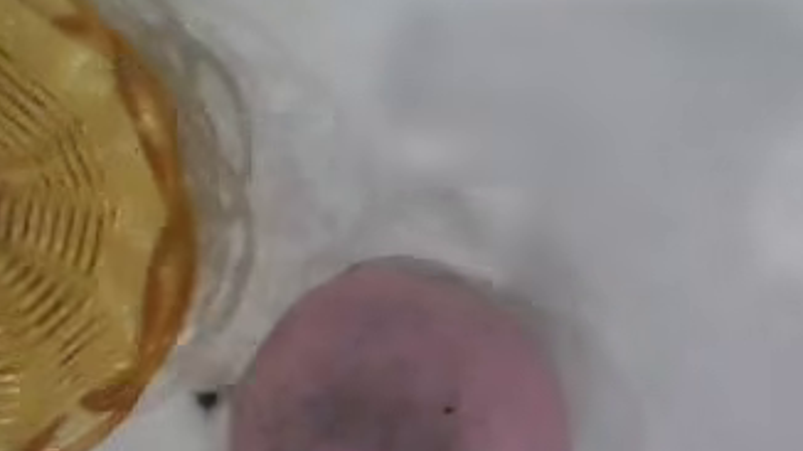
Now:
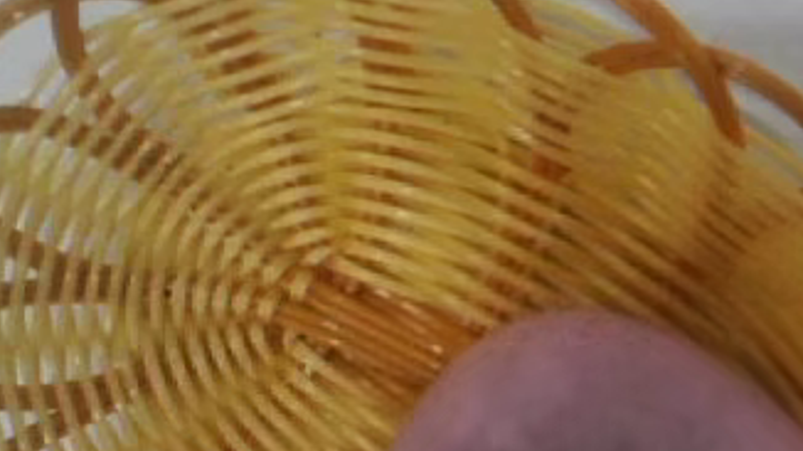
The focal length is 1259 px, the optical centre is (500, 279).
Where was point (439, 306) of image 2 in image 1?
out of view
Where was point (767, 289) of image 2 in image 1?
out of view
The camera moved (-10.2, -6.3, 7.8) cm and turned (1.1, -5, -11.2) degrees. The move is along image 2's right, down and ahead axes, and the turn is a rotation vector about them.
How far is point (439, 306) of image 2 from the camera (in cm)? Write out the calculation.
Same point in image 1: out of view, so can't triangulate
Estimated depth ≈ 18.4 cm
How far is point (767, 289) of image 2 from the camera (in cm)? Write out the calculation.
Same point in image 1: out of view, so can't triangulate
Estimated depth ≈ 15.9 cm
